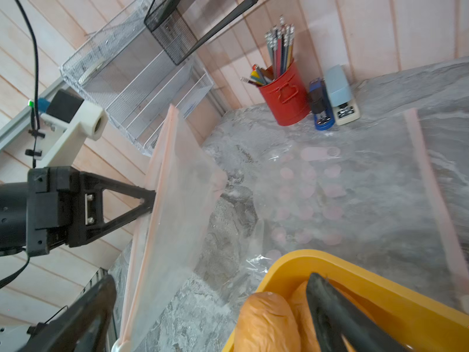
- Give the straight-line distance between the yellow tray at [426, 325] and the tool tip. Tell me briefly.
- Roughly 18.9 centimeters.
- How far is the large orange-brown potato at [266, 326] displaced sideways from the gripper fingers? Tell me briefly.
- For the large orange-brown potato at [266, 326]: 4.6 centimeters right.
- I need the approach-axis distance from the fingertips to the large orange-brown potato at [266, 326]. Tell me briefly.
- About 3.7 centimeters.
- In this camera frame, is the large orange-brown potato at [266, 326] above or below where the gripper is pointing, i.e. should it move up or down? Answer in a sentence.
- It's down.
